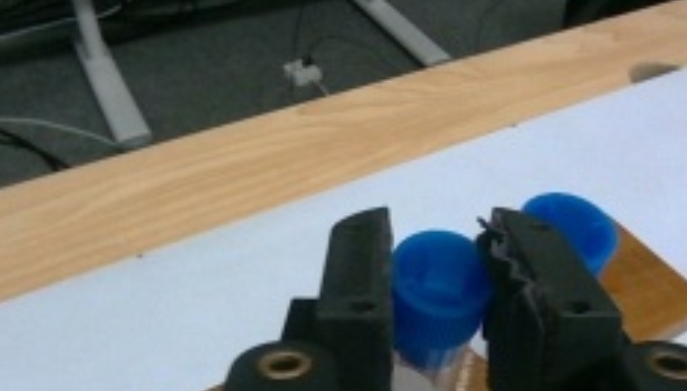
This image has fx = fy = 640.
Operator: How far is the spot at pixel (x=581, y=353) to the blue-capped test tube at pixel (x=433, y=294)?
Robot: Close to 22 millimeters.
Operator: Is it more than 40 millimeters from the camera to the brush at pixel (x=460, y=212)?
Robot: The camera can't see the brush from here.
